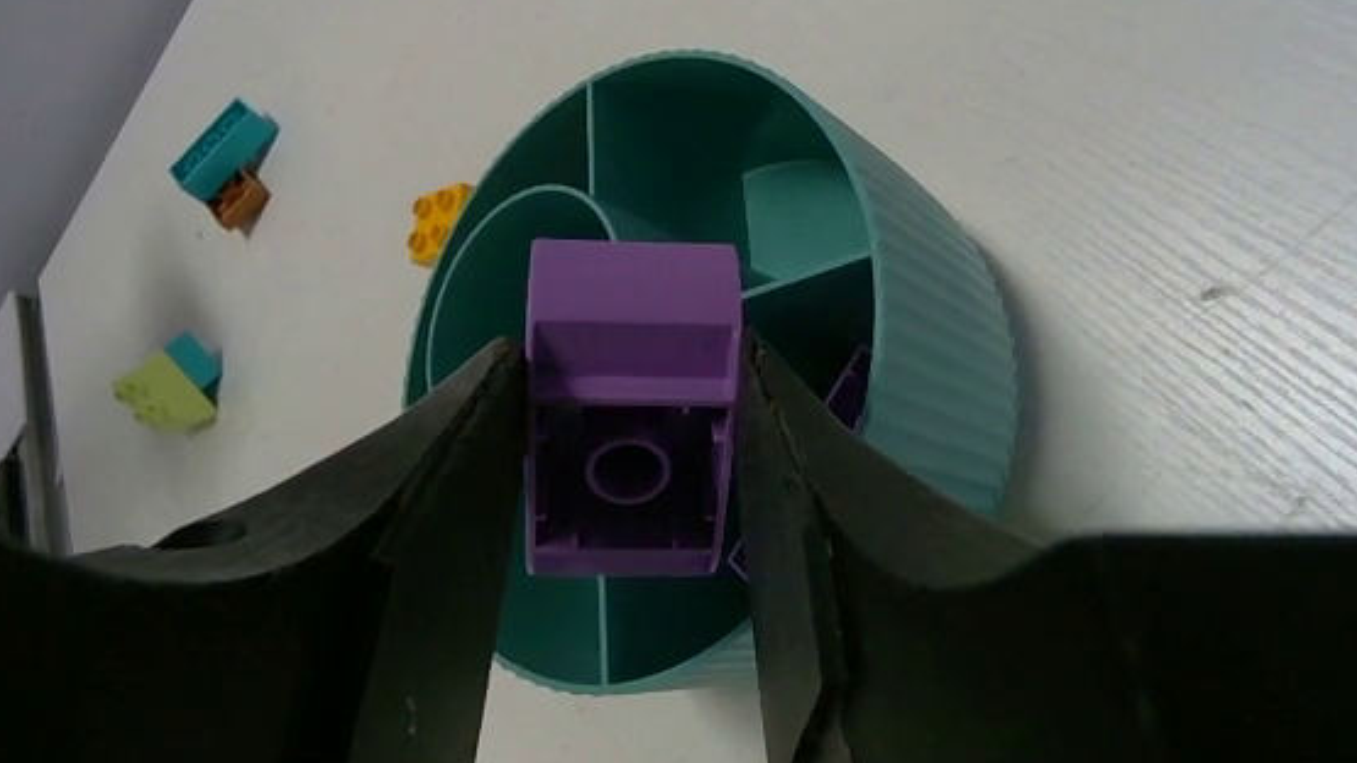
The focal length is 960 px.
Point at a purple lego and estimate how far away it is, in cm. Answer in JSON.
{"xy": [632, 324], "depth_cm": 14.1}
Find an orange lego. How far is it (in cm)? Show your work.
Pixel: (431, 216)
Edge pixels: (412, 259), (447, 186)
Apparent size = √((447 - 412)² + (259 - 186)²) = 81 px
Physical size ≈ 3.6 cm
Distance from the camera = focal length · physical size / apparent size = 960 · 3.6 / 81 = 42.7 cm
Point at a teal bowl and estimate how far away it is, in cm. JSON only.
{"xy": [698, 147], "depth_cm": 27.7}
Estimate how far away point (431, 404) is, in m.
0.112
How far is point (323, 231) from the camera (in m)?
0.525
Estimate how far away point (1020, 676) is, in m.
0.040
